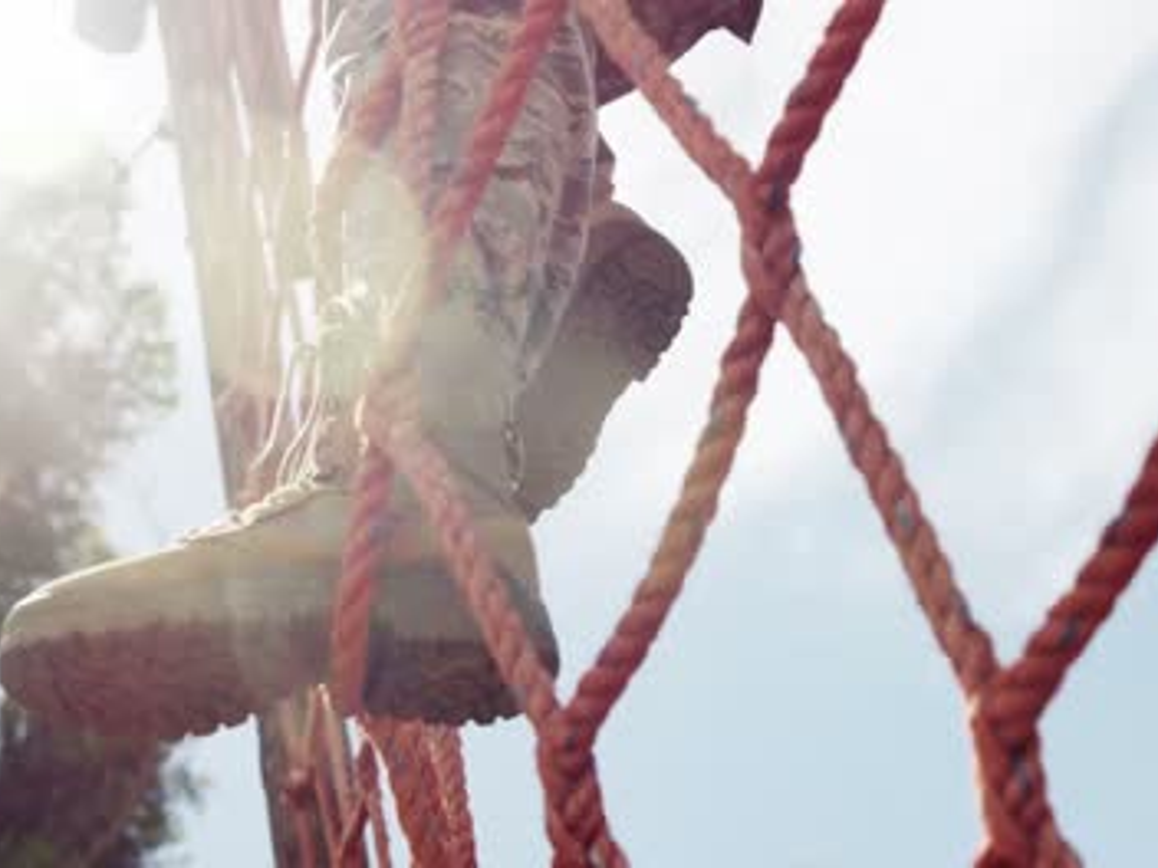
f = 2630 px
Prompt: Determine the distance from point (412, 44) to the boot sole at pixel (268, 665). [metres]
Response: 0.35

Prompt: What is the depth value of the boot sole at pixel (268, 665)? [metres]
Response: 1.41

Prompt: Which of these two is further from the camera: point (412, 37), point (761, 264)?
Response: point (412, 37)

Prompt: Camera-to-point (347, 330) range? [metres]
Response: 1.51

